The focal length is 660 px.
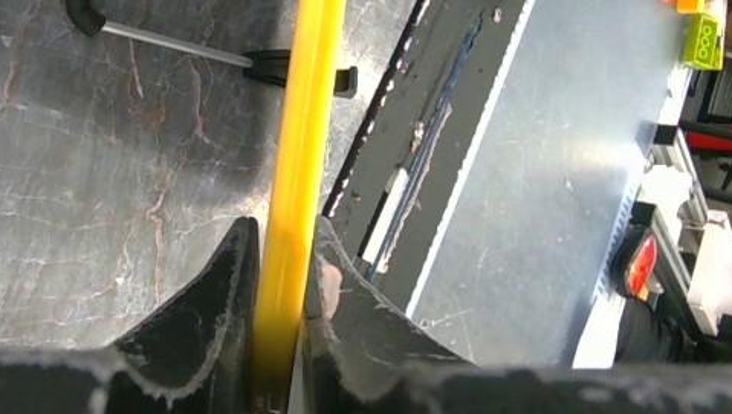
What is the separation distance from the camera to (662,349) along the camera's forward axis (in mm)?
1039

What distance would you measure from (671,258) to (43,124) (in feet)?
2.838

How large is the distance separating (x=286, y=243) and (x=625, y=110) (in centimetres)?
77.1

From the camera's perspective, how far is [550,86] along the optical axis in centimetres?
63.2

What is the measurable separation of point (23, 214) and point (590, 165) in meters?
0.610

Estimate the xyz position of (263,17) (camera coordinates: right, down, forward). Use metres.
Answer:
(-0.055, -0.102, 0.345)

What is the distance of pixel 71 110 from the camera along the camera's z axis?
10.60 inches

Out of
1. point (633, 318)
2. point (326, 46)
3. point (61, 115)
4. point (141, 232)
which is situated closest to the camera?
point (326, 46)

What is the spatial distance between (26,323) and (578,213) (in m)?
0.588

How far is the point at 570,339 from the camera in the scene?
763 mm

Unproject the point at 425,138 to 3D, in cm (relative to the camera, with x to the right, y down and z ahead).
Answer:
(4.1, -5.0, 48.2)

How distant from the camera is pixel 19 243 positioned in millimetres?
262

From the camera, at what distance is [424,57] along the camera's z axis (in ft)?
1.534

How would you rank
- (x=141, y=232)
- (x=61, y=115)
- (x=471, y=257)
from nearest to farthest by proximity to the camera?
(x=61, y=115)
(x=141, y=232)
(x=471, y=257)

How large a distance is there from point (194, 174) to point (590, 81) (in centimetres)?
50.5

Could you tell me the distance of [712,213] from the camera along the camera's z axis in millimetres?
1096

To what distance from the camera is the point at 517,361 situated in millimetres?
662

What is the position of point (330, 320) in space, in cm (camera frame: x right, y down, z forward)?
(-0.5, 1.5, 9.1)

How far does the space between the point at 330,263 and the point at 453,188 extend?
1.363ft

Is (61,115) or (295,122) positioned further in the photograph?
(61,115)

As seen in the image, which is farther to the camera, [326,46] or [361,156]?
[361,156]

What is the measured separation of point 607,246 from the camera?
2.676 ft

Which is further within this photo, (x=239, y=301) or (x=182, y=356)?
(x=239, y=301)
